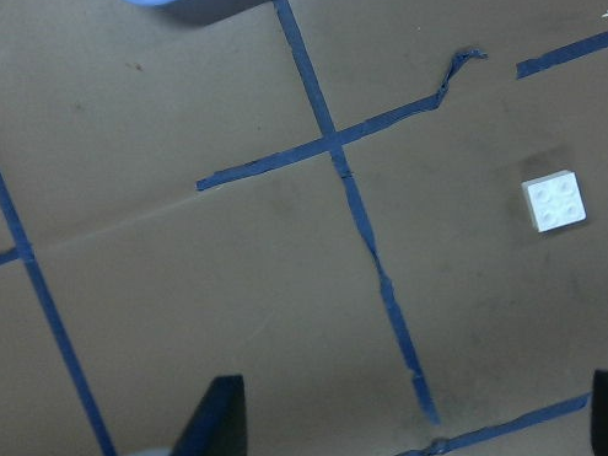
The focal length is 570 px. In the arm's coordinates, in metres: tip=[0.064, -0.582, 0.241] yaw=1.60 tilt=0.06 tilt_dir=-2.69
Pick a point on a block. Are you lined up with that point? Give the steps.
Block: pixel (552, 196)
Spot straight below the gripper: (400, 243)
Gap right in the image: about 0.099 m
Gap up in the image: about 0.033 m
Image right, in the arm's axes = (cos(yaw), sin(yaw)) = (cos(1.60), sin(1.60)) = (-0.029, 1.000)
Image up, in the arm's axes = (-sin(yaw), cos(yaw)) = (-1.000, -0.029)
Move = gap right * image right + gap up * image up = 0.099 * (-0.029, 1.000) + 0.033 * (-1.000, -0.029) = (-0.036, 0.098) m
New position = tip + move = (0.064, -0.582) + (-0.036, 0.098) = (0.028, -0.484) m
Distance to move = sqrt((-0.036)^2 + 0.098^2) = 0.104 m
Lined up (within 0.02 m)? 0.104 >= 0.02, so no
